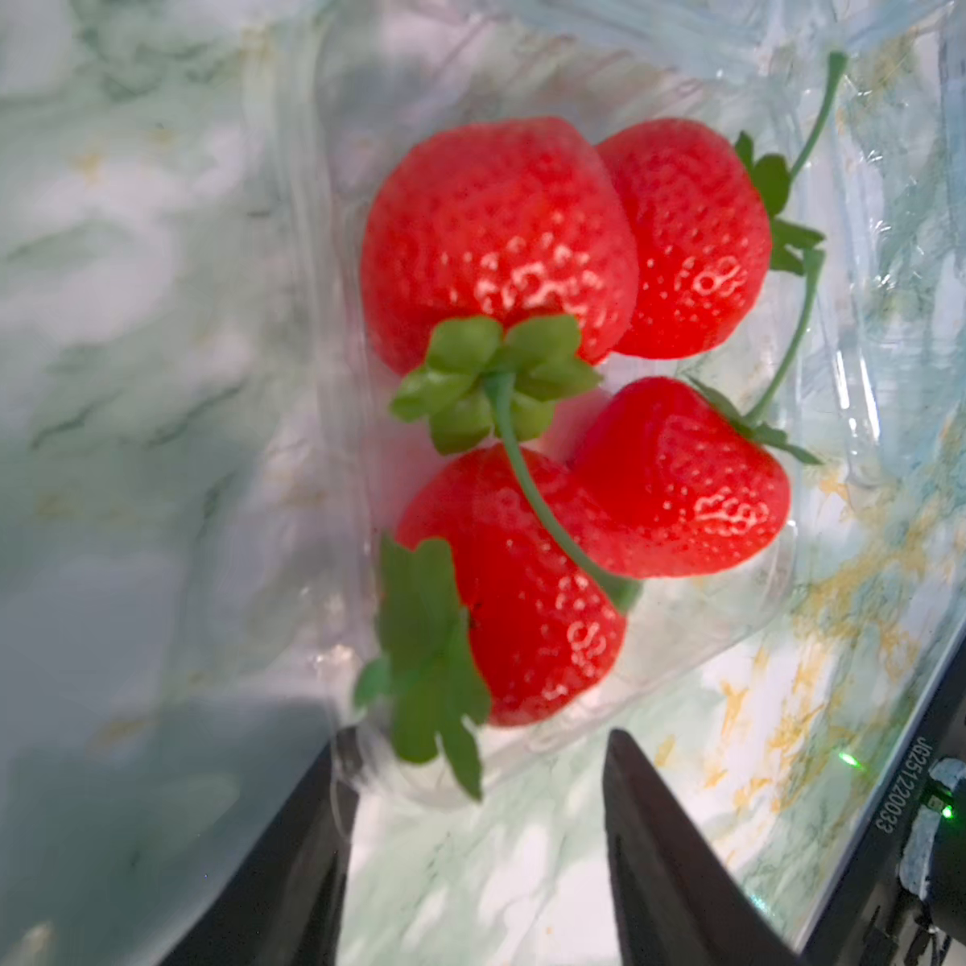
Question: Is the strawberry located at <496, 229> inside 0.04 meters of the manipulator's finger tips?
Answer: no

